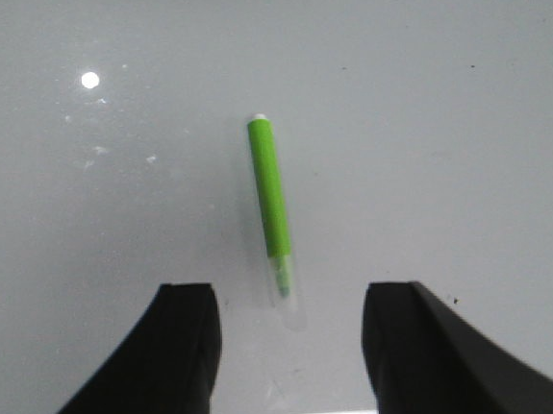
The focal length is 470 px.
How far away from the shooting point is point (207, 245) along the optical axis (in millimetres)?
315

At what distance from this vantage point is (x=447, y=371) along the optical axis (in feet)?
0.268

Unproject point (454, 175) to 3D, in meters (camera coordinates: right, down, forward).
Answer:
(0.127, -0.023, 0.337)

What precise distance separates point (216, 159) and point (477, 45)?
21.8cm

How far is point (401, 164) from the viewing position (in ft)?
1.103

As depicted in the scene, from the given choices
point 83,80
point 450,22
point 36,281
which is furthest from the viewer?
point 450,22

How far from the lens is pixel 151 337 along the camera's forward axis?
0.301 feet

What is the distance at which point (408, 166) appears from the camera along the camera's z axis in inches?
13.24

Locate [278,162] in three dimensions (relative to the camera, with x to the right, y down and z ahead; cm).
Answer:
(0.1, -3.1, 33.1)

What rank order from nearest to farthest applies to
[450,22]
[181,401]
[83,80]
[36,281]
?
1. [181,401]
2. [36,281]
3. [83,80]
4. [450,22]

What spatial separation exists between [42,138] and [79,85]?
45 mm

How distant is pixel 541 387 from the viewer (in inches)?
2.85

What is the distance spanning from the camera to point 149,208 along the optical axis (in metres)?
0.318

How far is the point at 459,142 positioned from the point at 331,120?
94 millimetres

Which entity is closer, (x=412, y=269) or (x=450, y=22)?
(x=412, y=269)

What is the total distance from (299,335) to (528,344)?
15.1 cm

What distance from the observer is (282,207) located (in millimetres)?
323

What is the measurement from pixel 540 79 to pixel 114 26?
320 mm

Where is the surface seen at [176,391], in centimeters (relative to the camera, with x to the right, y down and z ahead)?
(-1.6, 3.0, 7.8)

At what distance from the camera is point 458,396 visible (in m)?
0.077

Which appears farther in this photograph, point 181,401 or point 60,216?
point 60,216

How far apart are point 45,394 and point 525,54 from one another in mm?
408

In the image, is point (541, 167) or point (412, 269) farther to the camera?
point (541, 167)
